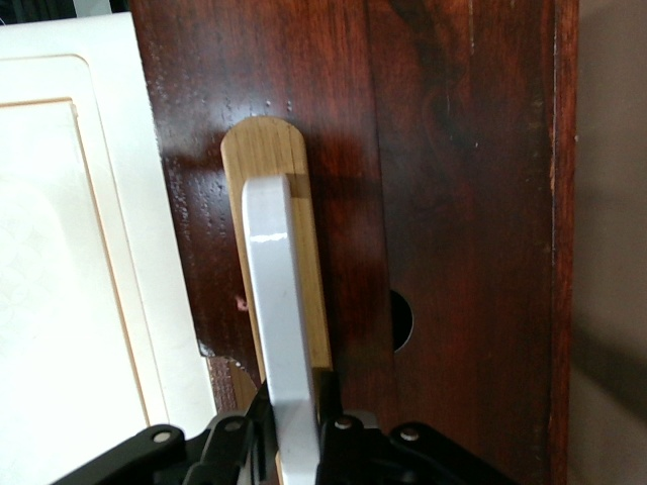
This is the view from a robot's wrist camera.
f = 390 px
Report the depth value at the point at (404,158). Use centimetres. Round it. 20 cm
What is the true 3D distance from the point at (404,158) to the white handle @ (281,344)? Use centimetres. Round it. 12 cm
What depth does the camera see the point at (595,466) at? Use centimetres. Round it. 22 cm
please estimate depth for the white handle @ (281,344)
Use centimetres. Round it. 13 cm
Is it the case that the point at (242,148) is closer to the camera than the point at (543,112)? yes
Camera-wise, the point at (401,163) or the point at (492,452), which is closer? the point at (401,163)
